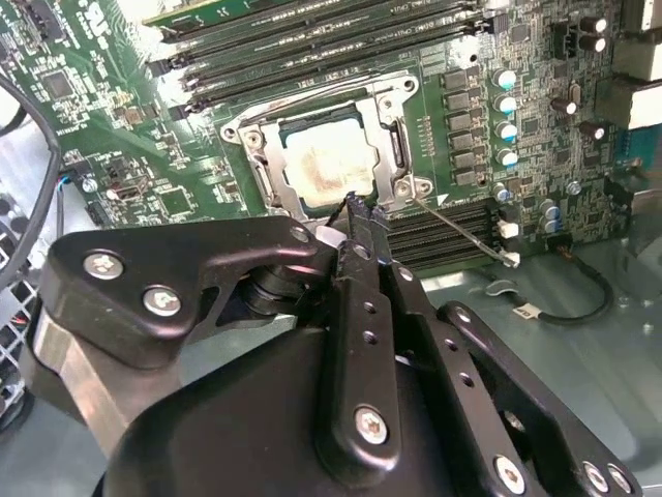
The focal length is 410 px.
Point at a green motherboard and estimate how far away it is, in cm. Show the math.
Location: (221, 109)
Edges: (58, 134), (635, 134)
Size in pixels = 635 - 58 = 577 px
Actual size ~ 29.8 cm
Depth = focal length * actual size / size in pixels = 410 * 29.8 / 577 = 21.2 cm
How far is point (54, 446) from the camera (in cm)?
22.6
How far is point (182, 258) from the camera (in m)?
0.081
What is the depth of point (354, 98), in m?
0.203
